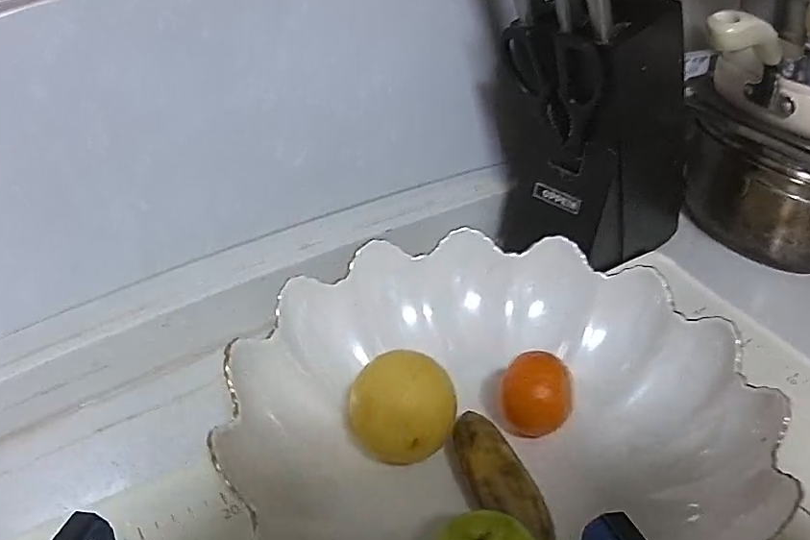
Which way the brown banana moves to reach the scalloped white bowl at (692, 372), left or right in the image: right.
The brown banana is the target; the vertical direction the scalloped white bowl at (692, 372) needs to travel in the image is down.
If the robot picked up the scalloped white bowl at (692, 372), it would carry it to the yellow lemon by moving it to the left in the frame.
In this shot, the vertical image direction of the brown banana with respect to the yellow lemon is down.
